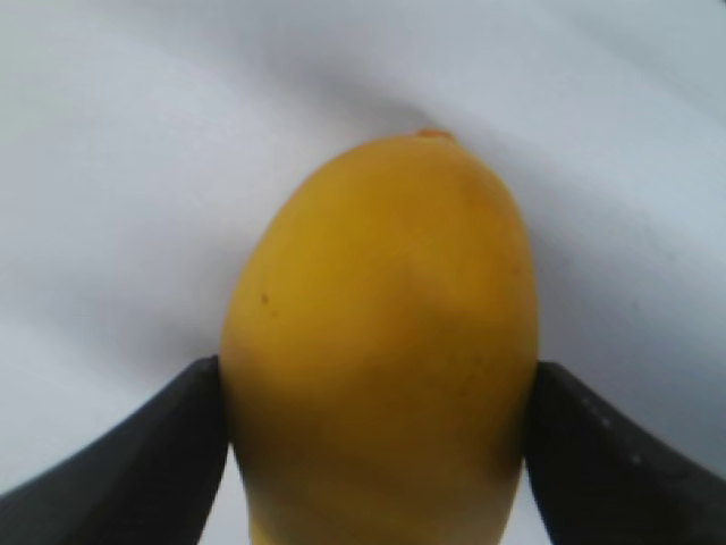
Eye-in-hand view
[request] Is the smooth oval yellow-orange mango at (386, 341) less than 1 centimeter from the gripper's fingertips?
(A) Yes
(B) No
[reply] (B) No
